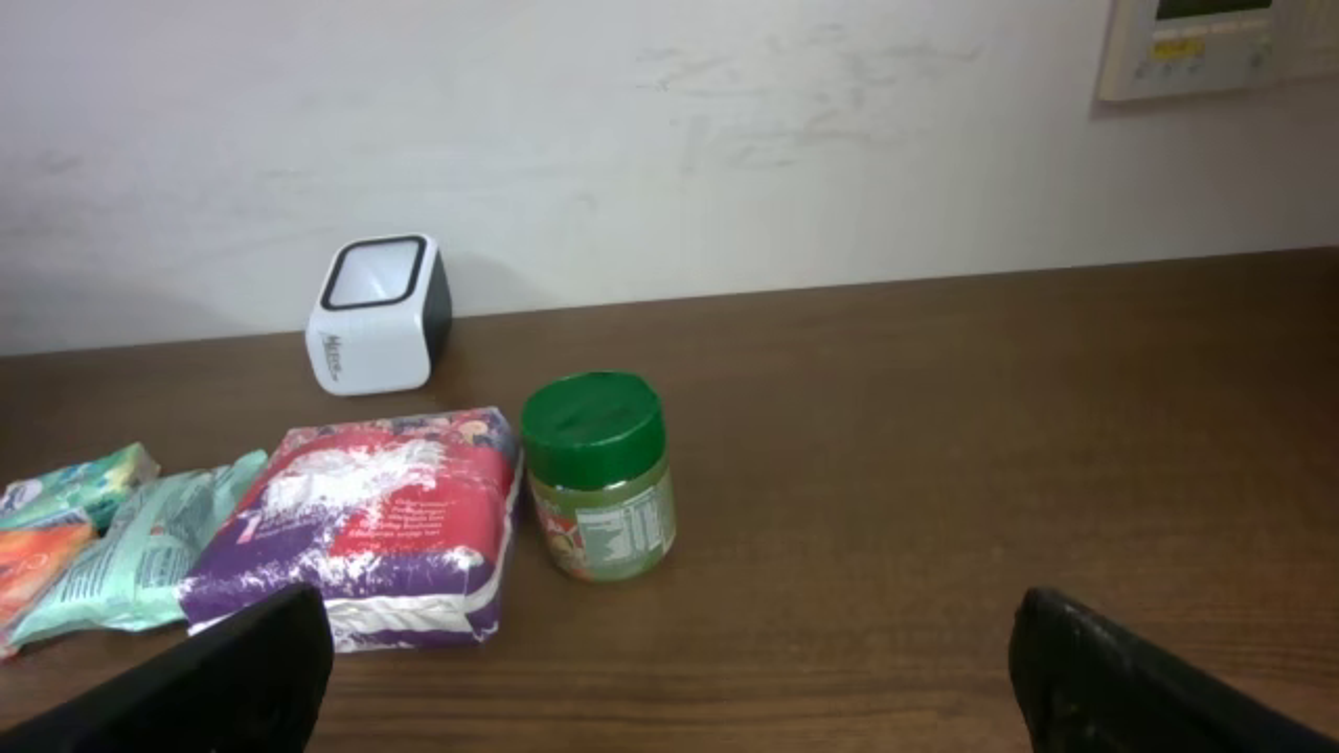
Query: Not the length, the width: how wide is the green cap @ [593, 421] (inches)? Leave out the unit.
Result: 2.5
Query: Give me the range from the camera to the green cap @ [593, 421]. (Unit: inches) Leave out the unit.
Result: 12.0
